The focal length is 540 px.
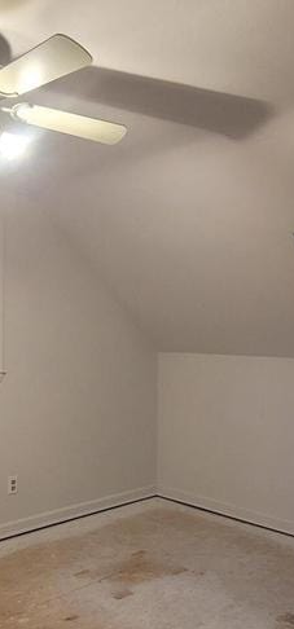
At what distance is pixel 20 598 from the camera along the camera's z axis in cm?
282

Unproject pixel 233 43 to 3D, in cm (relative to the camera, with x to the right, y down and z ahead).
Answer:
(29, -92, 198)

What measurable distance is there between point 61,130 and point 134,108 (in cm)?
55

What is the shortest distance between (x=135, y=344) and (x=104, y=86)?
2681 millimetres

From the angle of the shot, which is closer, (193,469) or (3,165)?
(3,165)

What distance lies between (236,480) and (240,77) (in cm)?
317

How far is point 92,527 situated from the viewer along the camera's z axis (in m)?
4.01

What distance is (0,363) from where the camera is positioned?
12.2 ft

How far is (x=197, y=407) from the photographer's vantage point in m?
4.69

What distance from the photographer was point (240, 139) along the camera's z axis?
2643 millimetres

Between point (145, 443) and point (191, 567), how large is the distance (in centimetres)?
155

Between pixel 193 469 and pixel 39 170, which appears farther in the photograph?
pixel 193 469

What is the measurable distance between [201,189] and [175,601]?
2305 millimetres

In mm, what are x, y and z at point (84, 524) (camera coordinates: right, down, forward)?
(-487, 1650, 4057)

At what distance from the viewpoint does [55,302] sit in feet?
13.4

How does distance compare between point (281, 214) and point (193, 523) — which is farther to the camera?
point (193, 523)

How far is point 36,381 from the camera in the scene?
396 centimetres

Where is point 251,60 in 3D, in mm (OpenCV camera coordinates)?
(365, -896, 2067)

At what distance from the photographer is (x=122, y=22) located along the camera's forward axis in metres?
1.91

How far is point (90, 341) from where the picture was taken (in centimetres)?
434

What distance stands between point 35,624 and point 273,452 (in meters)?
2.28

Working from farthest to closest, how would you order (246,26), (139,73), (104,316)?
(104,316) → (139,73) → (246,26)

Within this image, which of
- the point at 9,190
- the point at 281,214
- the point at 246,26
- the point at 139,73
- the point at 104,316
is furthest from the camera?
the point at 104,316
